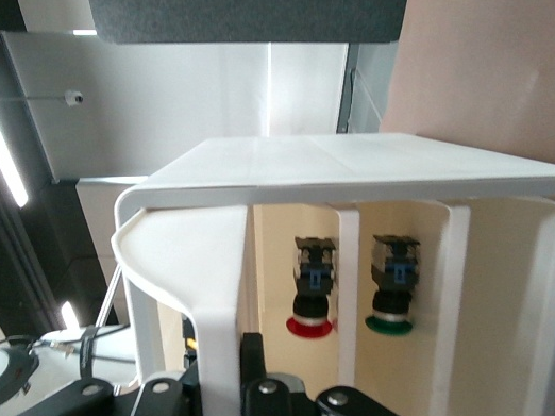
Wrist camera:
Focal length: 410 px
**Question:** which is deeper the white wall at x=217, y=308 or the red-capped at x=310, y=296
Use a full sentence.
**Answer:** Comparing the red-capped at x=310, y=296 and the white wall at x=217, y=308, the more distant object is the red-capped.

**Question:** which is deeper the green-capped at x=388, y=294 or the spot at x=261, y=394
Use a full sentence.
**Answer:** Comparing the spot at x=261, y=394 and the green-capped at x=388, y=294, the more distant object is the green-capped at x=388, y=294.

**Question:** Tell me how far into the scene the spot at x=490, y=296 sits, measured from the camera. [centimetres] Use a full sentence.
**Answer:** In this image, the depth of the spot at x=490, y=296 is roughly 32 centimetres.

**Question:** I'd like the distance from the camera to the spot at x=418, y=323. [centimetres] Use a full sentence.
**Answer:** The spot at x=418, y=323 lies at roughly 33 centimetres from the camera.

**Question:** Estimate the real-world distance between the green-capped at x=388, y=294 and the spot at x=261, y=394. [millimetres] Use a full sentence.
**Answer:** The distance of the green-capped at x=388, y=294 from the spot at x=261, y=394 is about 243 millimetres.

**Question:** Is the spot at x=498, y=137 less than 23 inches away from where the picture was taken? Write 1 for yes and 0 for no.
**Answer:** 1

